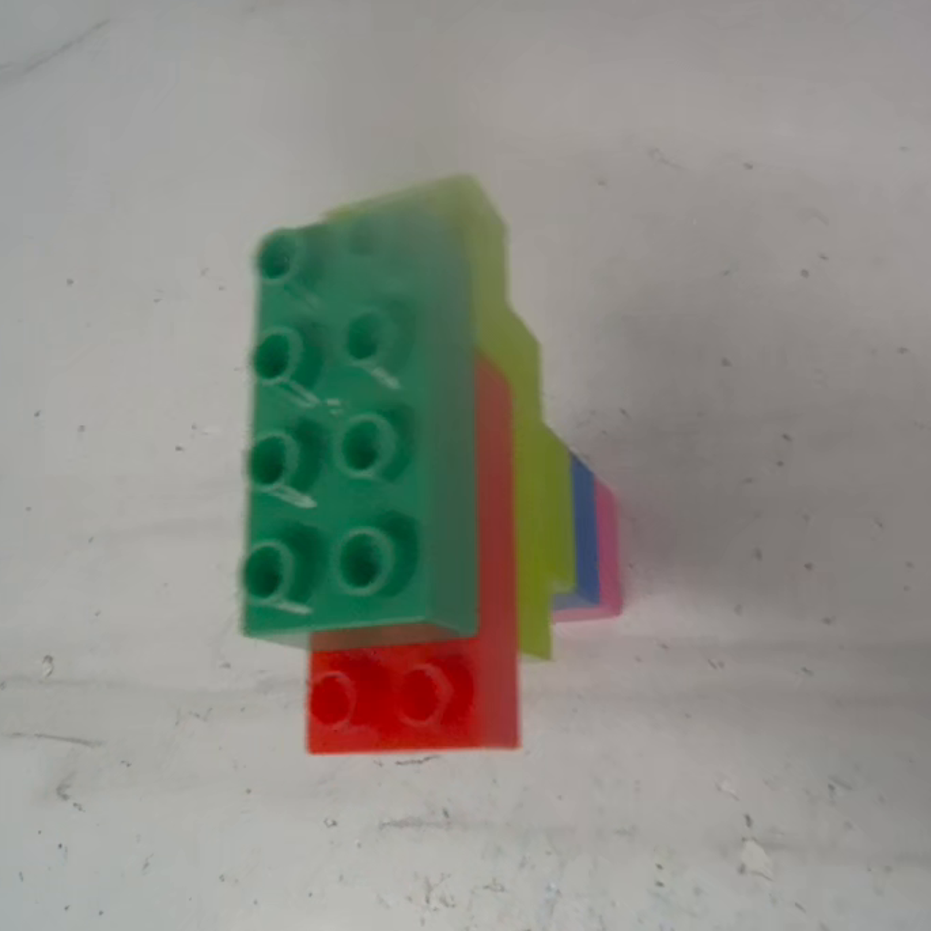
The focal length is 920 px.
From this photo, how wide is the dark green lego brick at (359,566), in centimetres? That'd be about 3.5 centimetres.
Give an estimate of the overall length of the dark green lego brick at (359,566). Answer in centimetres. I make the dark green lego brick at (359,566) about 6.4 centimetres.
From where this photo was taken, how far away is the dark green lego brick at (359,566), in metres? It's about 0.135 metres away.
